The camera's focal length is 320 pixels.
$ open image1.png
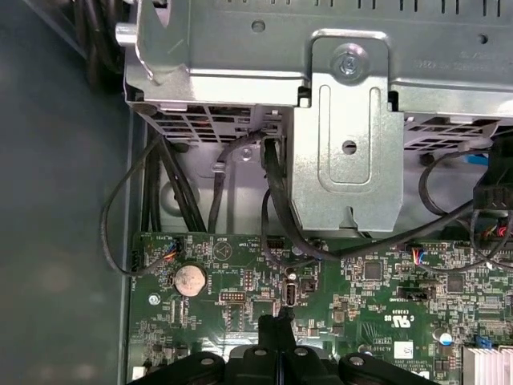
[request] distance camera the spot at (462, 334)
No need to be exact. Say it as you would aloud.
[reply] Two hundred eighteen millimetres.
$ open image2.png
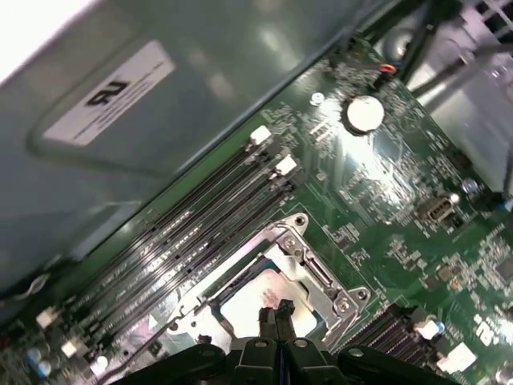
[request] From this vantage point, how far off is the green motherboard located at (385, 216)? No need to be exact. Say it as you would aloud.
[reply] One hundred eighty-four millimetres.
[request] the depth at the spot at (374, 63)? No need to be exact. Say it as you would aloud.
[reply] One hundred eighty-one millimetres.
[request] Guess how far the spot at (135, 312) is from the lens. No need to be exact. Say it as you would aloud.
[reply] One hundred eighty-two millimetres.
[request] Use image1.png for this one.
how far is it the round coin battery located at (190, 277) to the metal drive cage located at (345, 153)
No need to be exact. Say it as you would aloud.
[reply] One hundred twenty-nine millimetres.
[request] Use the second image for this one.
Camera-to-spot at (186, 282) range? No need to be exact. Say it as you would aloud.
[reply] One hundred eighty-two millimetres.
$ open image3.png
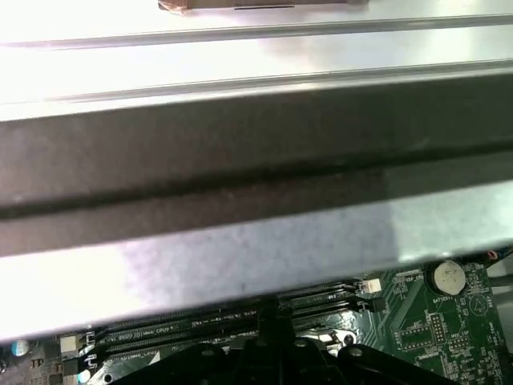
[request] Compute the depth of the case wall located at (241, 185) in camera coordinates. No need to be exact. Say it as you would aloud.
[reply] Thirty millimetres.
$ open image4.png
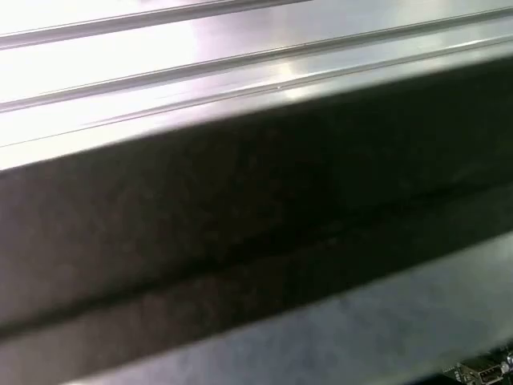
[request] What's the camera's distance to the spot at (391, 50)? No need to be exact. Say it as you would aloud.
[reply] Two hundred twenty-seven millimetres.
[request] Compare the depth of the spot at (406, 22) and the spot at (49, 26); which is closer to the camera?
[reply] The spot at (49, 26).
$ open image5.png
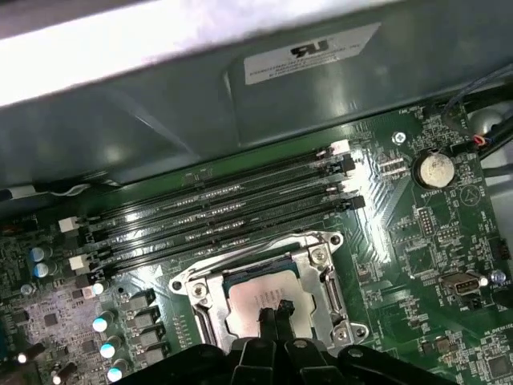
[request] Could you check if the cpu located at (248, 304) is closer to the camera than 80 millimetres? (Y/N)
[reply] N.
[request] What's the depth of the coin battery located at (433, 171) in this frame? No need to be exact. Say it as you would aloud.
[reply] One hundred eighty-one millimetres.
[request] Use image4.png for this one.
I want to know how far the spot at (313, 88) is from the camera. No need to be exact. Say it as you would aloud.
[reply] Two hundred twelve millimetres.
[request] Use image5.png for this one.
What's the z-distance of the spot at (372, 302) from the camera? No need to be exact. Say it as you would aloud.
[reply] One hundred eighty-six millimetres.
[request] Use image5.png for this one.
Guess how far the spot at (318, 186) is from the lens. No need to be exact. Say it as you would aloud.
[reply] One hundred eighty-two millimetres.
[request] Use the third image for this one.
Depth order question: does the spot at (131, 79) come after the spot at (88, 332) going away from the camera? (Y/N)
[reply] Y.
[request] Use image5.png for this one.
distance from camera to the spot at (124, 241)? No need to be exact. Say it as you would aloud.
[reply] One hundred eighty-one millimetres.
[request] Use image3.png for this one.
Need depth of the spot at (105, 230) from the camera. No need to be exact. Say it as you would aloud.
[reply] Twenty-eight millimetres.
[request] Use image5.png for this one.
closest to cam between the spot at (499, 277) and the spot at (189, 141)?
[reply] The spot at (189, 141).
